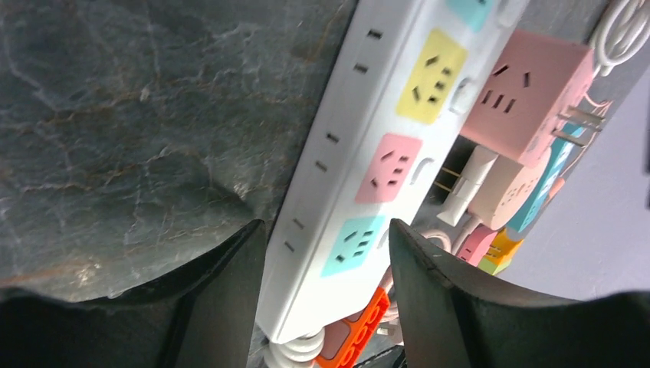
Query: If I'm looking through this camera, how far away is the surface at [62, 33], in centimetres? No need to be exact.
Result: Approximately 8 centimetres
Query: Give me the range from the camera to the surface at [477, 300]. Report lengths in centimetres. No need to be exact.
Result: Approximately 6 centimetres
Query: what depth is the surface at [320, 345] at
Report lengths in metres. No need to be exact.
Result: Approximately 0.20 metres
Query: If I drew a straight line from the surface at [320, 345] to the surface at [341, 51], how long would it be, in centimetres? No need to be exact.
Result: Approximately 17 centimetres
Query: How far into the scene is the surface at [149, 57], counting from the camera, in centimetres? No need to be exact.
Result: Approximately 9 centimetres
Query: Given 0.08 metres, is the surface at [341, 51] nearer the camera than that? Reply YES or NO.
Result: NO
